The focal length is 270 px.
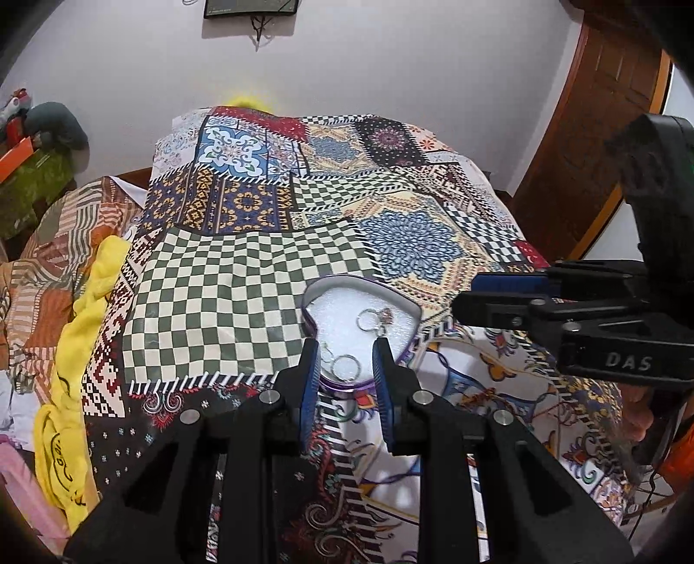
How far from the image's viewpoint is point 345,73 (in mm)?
1002

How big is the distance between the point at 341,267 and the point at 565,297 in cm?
20.8

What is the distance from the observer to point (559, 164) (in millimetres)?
1345

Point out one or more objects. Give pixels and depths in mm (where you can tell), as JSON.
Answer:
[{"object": "plain ring", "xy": [346, 363]}, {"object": "heart-shaped tin", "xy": [312, 295], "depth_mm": 227}]

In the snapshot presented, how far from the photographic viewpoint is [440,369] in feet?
0.636

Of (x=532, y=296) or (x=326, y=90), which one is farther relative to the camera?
(x=326, y=90)

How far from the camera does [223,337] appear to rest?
0.206 metres

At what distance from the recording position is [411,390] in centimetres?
8.4

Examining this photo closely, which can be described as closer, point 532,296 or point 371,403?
point 532,296

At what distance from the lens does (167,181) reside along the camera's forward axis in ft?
1.119

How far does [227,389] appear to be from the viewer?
0.589 feet

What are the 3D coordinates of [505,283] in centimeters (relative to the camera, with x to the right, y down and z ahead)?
(9.6, 0.2, 14.3)

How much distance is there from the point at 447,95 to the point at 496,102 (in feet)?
1.357

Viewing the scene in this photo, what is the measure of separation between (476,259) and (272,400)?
279mm

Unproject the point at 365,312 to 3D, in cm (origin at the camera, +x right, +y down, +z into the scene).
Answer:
(1.5, 2.7, 22.4)

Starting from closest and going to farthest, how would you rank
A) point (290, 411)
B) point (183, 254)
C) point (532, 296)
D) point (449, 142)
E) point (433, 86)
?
1. point (290, 411)
2. point (532, 296)
3. point (183, 254)
4. point (433, 86)
5. point (449, 142)

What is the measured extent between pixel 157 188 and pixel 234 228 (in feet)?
0.625

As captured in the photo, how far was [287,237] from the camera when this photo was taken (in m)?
0.325
